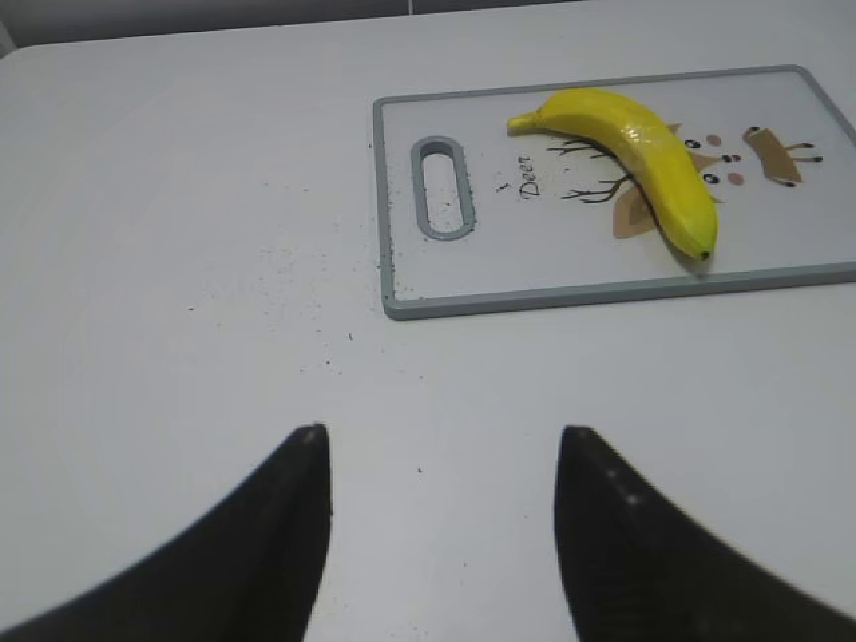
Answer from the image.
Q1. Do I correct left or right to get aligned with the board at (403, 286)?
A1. left

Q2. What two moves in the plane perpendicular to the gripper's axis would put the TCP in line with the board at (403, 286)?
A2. left 2.1 cm and down 6.3 cm

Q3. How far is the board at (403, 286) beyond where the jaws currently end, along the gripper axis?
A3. ~28.8 cm

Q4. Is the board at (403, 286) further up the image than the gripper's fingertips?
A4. yes

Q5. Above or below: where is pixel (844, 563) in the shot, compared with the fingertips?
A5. below

